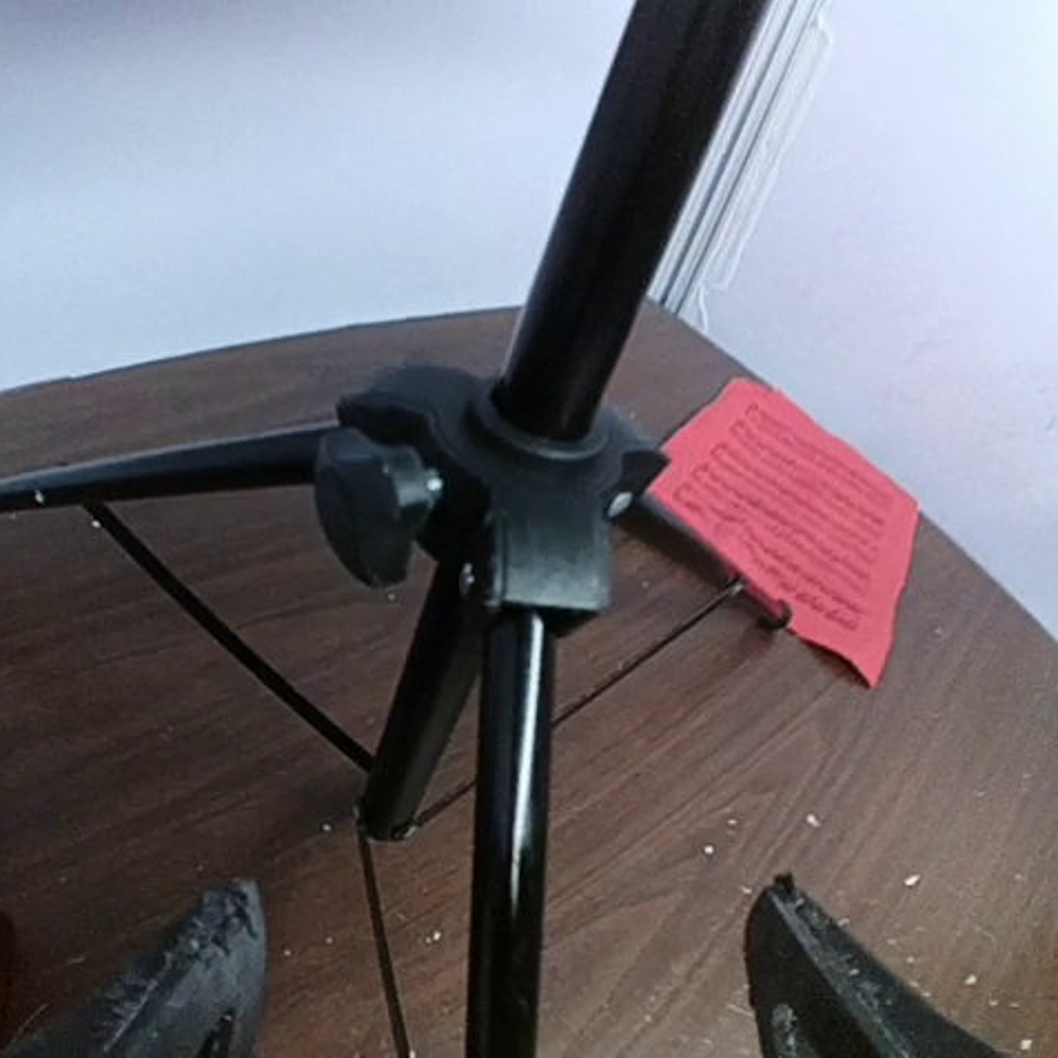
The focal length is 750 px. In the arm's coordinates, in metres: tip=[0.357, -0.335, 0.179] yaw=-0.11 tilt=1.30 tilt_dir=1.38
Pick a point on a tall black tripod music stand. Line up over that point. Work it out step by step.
Tall black tripod music stand: pixel (509, 471)
Where the gripper would land: (472, 964)
Error right in the image ≈ -0.008 m, after correcting for the viewing angle (in raw pixels, the point is right of the landing spot)
Error up in the image ≈ 0.066 m
Image right, in the arm's axes = (cos(yaw), sin(yaw)) = (cos(-0.11), sin(-0.11)) = (0.994, -0.110)
Image up, in the arm's axes = (-sin(yaw), cos(yaw)) = (0.110, 0.994)
Move = error right × image right + error up × image up = -0.008 × (0.994, -0.110) + 0.066 × (0.110, 0.994) = (-0.001, 0.066) m
Goal = tip + move = (0.357, -0.335) + (-0.001, 0.066) = (0.356, -0.269) m
Length of the move = √((-0.001)² + 0.066²) = 0.066 m
Lined up to begin with (within 0.02 m)? 0.066 ≥ 0.02, so no
